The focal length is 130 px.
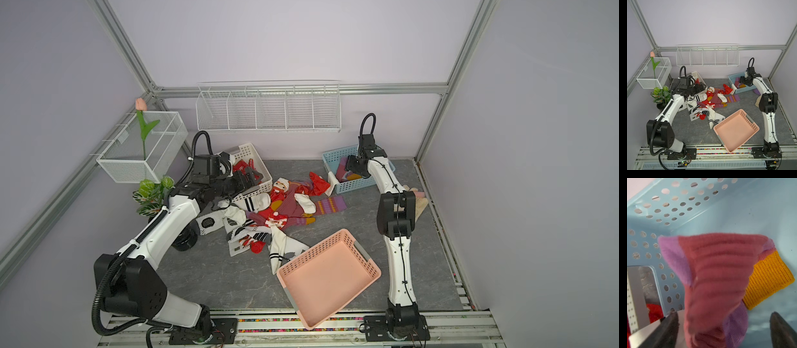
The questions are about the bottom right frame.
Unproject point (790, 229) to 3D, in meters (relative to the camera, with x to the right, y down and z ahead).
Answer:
(0.097, -0.038, 0.147)

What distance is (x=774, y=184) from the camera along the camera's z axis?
15.0 centimetres

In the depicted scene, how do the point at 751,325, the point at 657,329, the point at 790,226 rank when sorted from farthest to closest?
the point at 751,325, the point at 790,226, the point at 657,329

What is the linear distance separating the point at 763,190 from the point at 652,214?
0.153m

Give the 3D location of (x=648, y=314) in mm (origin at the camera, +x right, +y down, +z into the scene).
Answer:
(-69, 51, 154)

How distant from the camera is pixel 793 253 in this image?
0.147 meters

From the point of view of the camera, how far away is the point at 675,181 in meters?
0.137

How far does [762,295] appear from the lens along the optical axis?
16.0 cm

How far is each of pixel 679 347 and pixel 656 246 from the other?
0.407 feet

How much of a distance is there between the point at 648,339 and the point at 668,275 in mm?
121

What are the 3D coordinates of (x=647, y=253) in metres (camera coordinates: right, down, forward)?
(-0.084, -0.013, 0.176)

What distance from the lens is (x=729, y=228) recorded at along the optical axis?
0.585 ft

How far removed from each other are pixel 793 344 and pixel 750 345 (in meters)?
0.113

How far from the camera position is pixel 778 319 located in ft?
0.286

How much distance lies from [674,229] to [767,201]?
0.499 feet

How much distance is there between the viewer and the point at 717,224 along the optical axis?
0.608ft

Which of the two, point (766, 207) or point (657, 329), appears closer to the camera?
point (657, 329)

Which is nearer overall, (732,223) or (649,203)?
(649,203)

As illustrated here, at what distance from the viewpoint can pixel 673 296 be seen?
18.8cm

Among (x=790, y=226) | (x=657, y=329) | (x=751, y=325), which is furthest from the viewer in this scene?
(x=751, y=325)

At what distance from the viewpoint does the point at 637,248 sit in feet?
0.547
